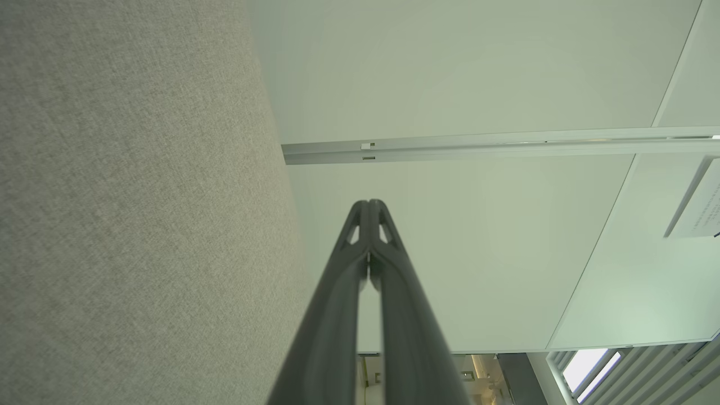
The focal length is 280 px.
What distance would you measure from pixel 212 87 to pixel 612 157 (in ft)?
2.98

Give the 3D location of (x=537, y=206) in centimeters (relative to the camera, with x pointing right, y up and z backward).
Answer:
(51.0, -4.2, -78.7)

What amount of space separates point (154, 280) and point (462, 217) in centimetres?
79.4

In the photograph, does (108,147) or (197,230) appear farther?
(197,230)

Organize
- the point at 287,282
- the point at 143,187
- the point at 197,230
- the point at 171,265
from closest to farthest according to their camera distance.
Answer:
the point at 143,187, the point at 171,265, the point at 197,230, the point at 287,282

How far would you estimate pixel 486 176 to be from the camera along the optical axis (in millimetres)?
757

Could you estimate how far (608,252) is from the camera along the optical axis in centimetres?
84.3

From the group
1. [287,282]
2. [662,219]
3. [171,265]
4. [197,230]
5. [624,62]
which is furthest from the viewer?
[662,219]

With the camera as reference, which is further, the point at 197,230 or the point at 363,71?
the point at 363,71

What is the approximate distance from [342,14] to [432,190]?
49.8cm

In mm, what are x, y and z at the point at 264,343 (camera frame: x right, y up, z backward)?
(-114, -177, -314)

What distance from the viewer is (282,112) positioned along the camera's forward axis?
2.281ft

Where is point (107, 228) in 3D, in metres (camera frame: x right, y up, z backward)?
(-0.137, -0.020, -0.141)

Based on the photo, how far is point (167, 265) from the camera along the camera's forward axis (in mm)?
181

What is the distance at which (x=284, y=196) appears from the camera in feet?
1.33

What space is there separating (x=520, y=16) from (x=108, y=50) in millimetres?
682

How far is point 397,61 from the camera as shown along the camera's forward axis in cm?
61.7

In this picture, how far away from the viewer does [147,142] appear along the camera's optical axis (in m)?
0.17

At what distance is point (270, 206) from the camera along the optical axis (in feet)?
1.14

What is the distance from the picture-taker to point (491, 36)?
22.62 inches

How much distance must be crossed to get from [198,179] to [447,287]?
0.96 m

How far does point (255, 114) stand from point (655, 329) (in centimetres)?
157.6

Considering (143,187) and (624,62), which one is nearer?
(143,187)
